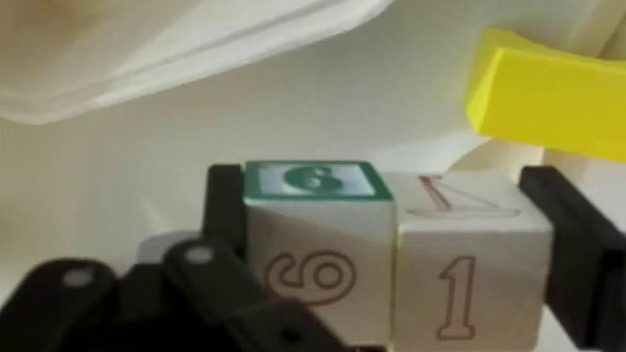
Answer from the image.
Please verify whether the lens is less than 3 inches from the green-edged block located at 318,267. -> no
Which is closer: the food pack located at 191,61, the plain-edged block located at 472,278? -> The closer one is the plain-edged block.
Figure out the depth difference between point 18,146 and the closer point 368,192
Round it. -> by 5 inches
Give me the depth of point 207,14. Round it. -> 9 inches, roughly.
Work out how far point 66,279 is from the camera's viewpoint. Round it. -> 4 inches.
Estimate the distance that separates the food pack located at 191,61 and point 557,38. Round it. -> Straight line: 5 inches.
Where along the depth axis is point 557,38, counting from the camera? Round it. -> Its depth is about 10 inches.
